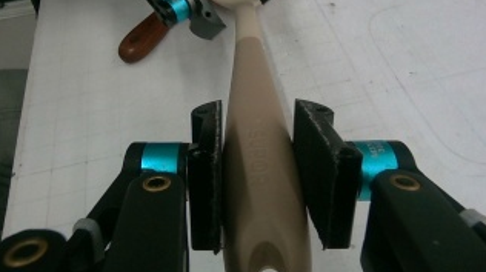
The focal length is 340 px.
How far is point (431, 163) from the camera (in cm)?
20.0
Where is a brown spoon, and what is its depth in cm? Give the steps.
Pixel: (143, 37)
Edges: (132, 30), (152, 49)
Apparent size = sqrt((152 - 132)^2 + (49 - 30)^2) = 28 px
True size ≈ 2.2 cm
Depth = focal length * true size / apparent size = 340 * 2.2 / 28 = 26.7 cm
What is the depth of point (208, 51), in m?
0.265
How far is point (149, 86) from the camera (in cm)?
25.1
